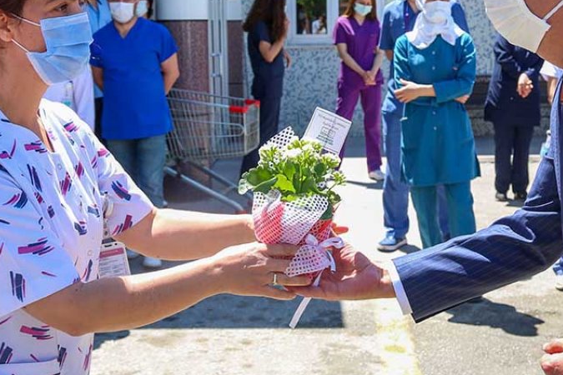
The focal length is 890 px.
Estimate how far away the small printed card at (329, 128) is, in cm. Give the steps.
Opposite edges: (308, 122), (346, 139)
True size ≈ 12.1 cm
Apparent size = √((346 − 308)² + (139 − 122)²) = 42 px
Distance from the camera = focal length × true size ÷ apparent size = 890 × 12.1 ÷ 42 = 256.4 cm
